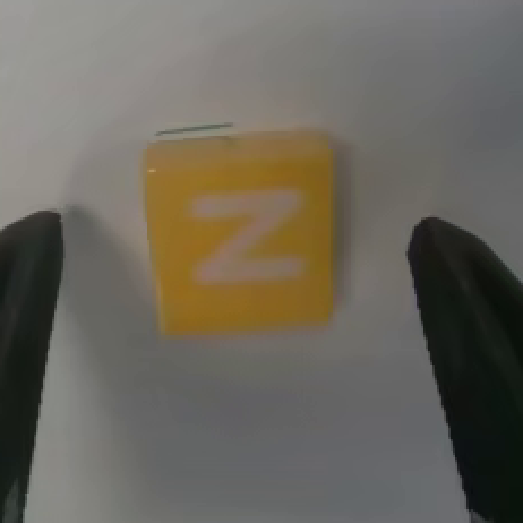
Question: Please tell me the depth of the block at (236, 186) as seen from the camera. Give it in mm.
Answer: ~112 millimetres

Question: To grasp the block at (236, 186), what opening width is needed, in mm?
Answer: ~28 millimetres

